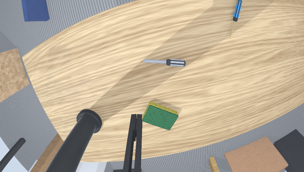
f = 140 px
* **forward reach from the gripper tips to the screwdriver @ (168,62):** 215 mm
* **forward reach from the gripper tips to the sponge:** 204 mm
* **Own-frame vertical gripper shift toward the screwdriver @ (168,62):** up
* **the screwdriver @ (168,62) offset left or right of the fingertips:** 64 mm right
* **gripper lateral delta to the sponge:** 46 mm right
